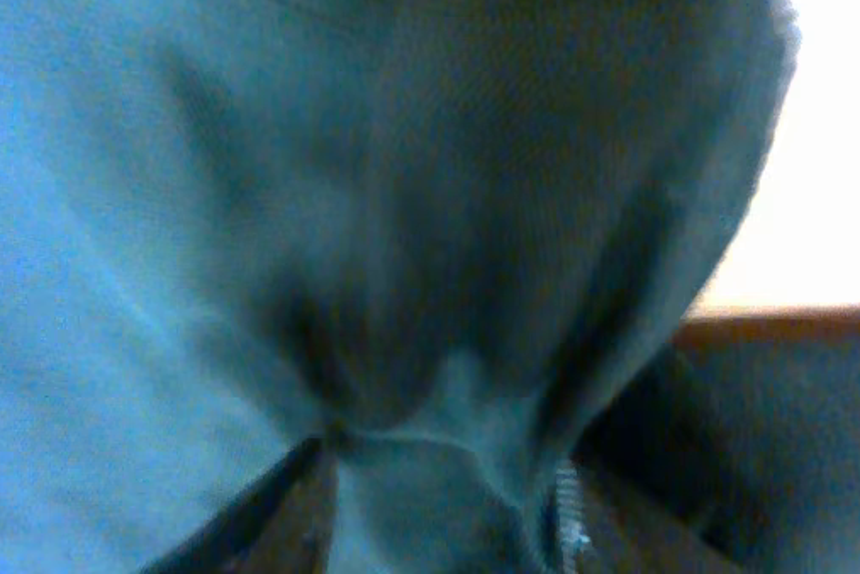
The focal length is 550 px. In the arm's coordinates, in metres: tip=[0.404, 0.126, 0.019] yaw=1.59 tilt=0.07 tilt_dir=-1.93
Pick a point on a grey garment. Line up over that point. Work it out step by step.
Grey garment: pixel (321, 199)
Spot straight below the gripper: (447, 409)
Gap right in the image ≈ -0.023 m
Gap up in the image ≈ 0.041 m
Image right, in the arm's axes = (cos(yaw), sin(yaw)) = (cos(1.59), sin(1.59)) = (-0.019, 1.000)
Image up, in the arm's axes = (-sin(yaw), cos(yaw)) = (-1.000, -0.019)
Move = gap right * image right + gap up * image up = -0.023 * (-0.019, 1.000) + 0.041 * (-1.000, -0.019) = (-0.041, -0.024) m
Goal = tip + move = (0.404, 0.126) + (-0.041, -0.024) = (0.363, 0.102) m
Distance to move = sqrt((-0.041)^2 + (-0.024)^2) = 0.048 m
Lined up already (within 0.02 m)? 0.048 >= 0.02, so no
